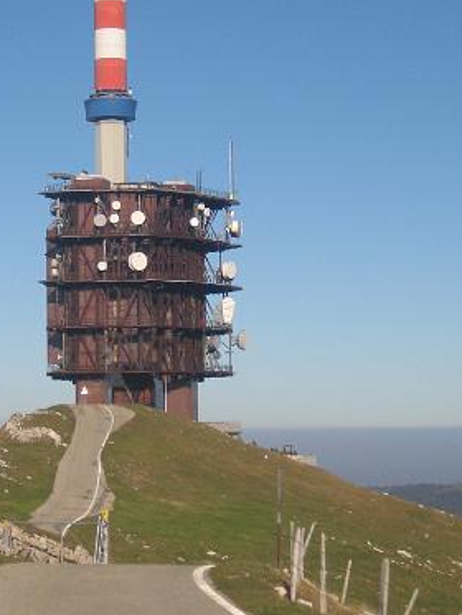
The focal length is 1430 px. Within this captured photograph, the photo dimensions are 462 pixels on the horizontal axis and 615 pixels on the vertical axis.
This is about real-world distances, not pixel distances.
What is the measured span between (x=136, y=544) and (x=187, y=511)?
1035 cm

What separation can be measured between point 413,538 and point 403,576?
1014 centimetres

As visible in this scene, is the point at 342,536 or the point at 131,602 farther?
the point at 342,536

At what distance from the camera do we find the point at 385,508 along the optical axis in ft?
245

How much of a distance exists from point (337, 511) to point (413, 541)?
4040mm

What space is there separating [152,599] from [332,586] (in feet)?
75.6

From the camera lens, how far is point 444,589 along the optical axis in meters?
57.6

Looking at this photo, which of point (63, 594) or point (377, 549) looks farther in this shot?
point (377, 549)

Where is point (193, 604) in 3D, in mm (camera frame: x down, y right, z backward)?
(5553, -711, -27138)

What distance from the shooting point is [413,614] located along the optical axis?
4901 cm

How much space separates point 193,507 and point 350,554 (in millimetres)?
8163

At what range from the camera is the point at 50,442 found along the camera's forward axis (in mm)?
73423

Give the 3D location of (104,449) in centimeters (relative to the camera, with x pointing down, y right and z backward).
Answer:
(722, -643, -7282)

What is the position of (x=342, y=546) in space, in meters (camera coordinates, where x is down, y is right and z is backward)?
(9.85, 4.55, -60.06)

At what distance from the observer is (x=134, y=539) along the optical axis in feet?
173

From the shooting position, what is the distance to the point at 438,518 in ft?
250

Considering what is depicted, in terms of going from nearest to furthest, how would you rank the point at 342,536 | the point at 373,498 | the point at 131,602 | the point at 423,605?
1. the point at 131,602
2. the point at 423,605
3. the point at 342,536
4. the point at 373,498

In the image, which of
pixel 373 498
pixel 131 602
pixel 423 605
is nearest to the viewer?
pixel 131 602

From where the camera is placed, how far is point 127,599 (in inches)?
1087

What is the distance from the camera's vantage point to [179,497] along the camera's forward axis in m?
65.6

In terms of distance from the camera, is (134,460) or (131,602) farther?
(134,460)

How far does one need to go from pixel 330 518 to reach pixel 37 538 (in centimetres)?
2375

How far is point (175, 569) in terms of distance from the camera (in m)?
34.4
